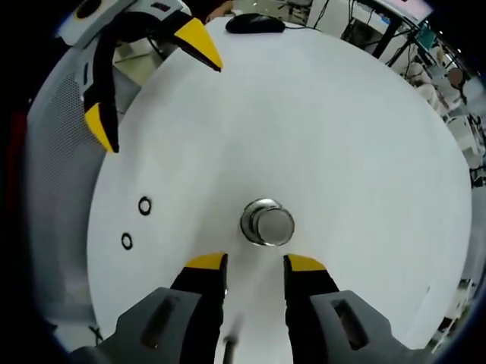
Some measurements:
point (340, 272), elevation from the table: 0.0 cm
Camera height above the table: 13.9 cm
